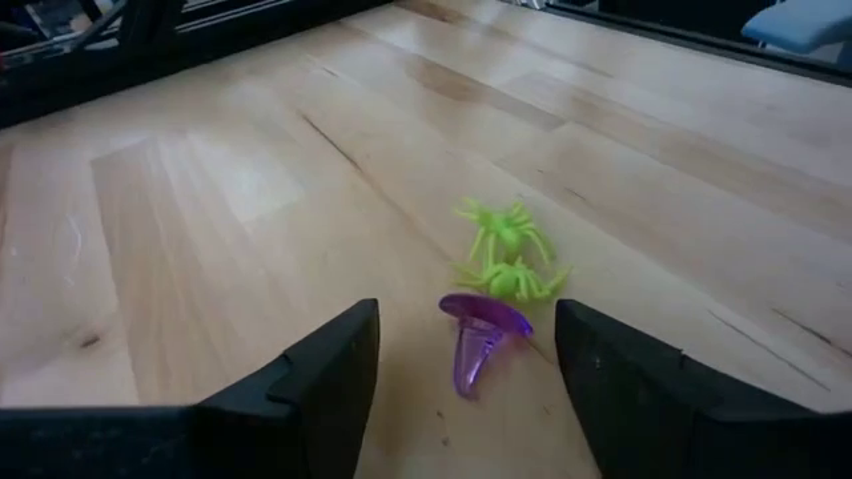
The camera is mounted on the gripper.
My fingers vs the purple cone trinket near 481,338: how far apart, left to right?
0.3 cm to the right.
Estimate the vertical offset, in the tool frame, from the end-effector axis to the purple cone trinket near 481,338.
0.4 cm down.
